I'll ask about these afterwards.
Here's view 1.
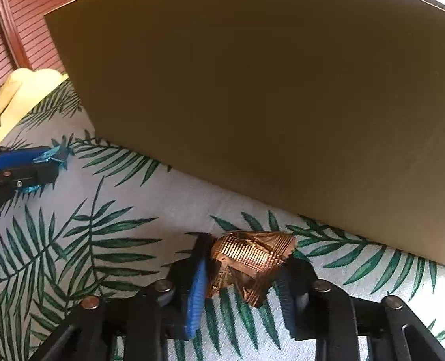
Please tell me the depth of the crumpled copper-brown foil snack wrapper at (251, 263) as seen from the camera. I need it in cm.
The crumpled copper-brown foil snack wrapper at (251, 263) is at a depth of 9.3 centimeters.
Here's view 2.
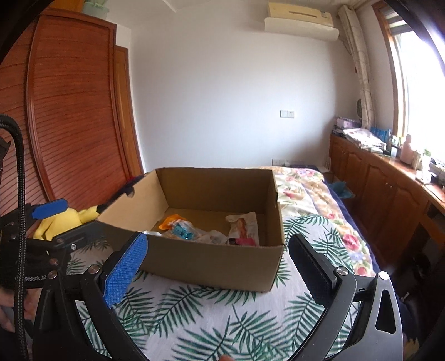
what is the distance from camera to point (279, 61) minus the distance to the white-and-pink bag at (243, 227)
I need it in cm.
How much farther point (279, 61) is than the white-and-pink bag at (243, 227) from the camera: 109.9 centimeters.
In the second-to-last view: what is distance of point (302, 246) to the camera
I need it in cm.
Looking through the camera, point (302, 246) is about 12.4 centimeters away.
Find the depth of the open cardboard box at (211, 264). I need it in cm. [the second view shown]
The open cardboard box at (211, 264) lies at roughly 21.3 centimeters from the camera.
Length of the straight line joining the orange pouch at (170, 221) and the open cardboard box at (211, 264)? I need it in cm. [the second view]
The distance from the orange pouch at (170, 221) to the open cardboard box at (211, 264) is 21.6 centimeters.
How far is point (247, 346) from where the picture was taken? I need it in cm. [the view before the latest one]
From the lens, point (247, 346) is about 9.5 centimeters away.
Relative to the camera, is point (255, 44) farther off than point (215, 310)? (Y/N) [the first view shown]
N.
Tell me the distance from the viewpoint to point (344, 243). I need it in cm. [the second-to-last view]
Point (344, 243) sits 12.1 centimeters from the camera.
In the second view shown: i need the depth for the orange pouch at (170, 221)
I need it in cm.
Looking through the camera, the orange pouch at (170, 221) is about 40.0 centimeters away.
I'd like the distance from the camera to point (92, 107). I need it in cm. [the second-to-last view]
In camera coordinates, point (92, 107) has a depth of 15.8 centimeters.
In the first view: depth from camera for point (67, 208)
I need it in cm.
Along the camera's viewing axis, point (67, 208) is 15.3 centimeters out.
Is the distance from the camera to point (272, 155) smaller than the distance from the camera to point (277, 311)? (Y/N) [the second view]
N.
